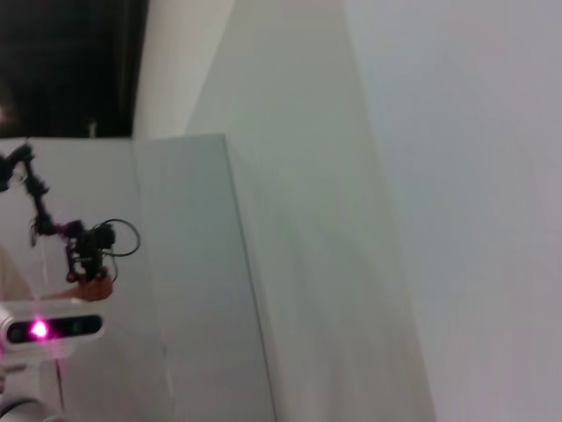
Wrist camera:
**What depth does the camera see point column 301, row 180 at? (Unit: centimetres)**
129.3 cm

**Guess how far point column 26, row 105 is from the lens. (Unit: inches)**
189.3 in

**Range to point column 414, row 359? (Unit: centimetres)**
90.1 cm

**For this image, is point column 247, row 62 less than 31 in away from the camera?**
No

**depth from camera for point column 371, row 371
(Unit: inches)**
41.7 in

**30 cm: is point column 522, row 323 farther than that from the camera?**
Yes

